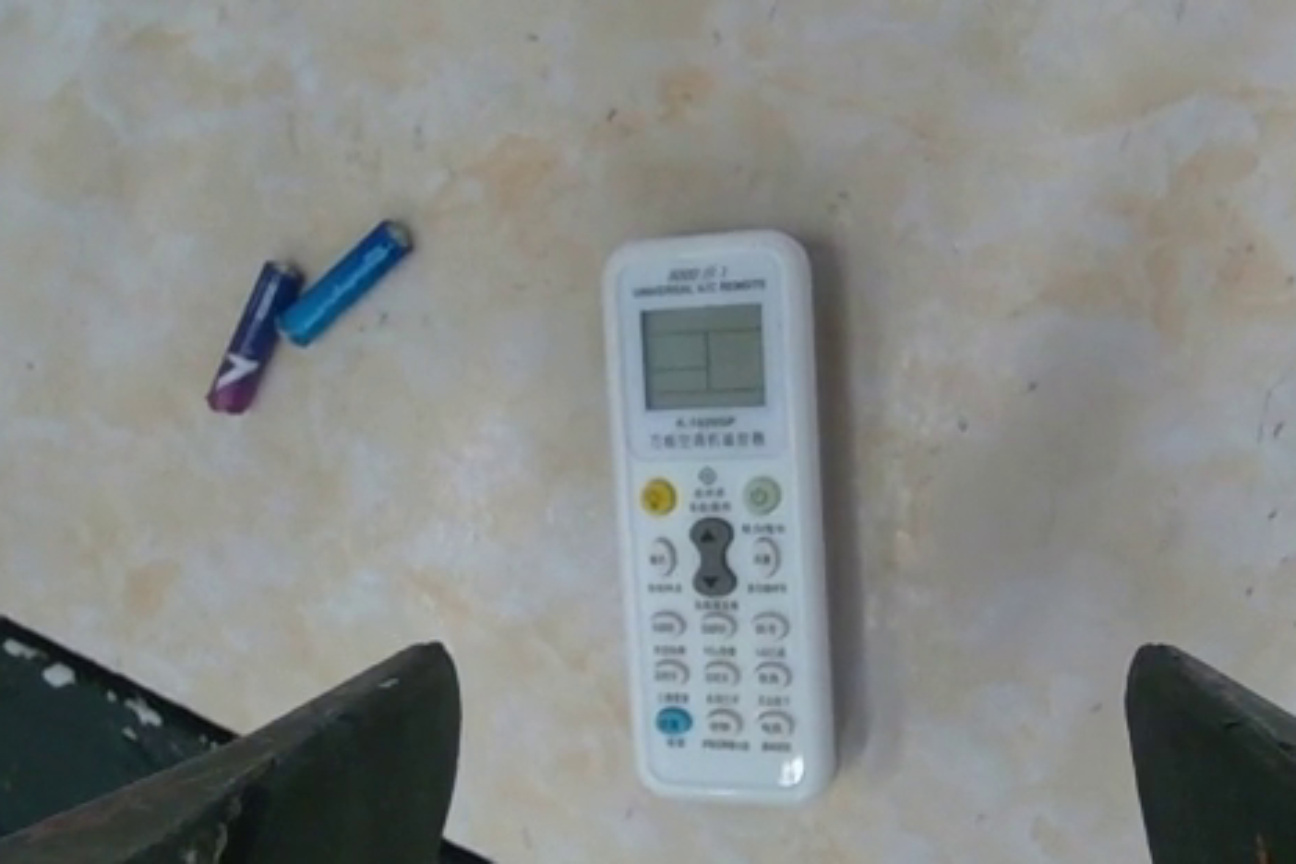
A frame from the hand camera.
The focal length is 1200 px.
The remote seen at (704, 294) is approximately 4.7 centimeters in width.
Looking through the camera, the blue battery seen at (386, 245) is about 30.4 centimeters away.
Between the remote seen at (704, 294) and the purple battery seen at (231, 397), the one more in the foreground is the remote.
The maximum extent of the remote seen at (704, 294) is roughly 12.9 centimeters.
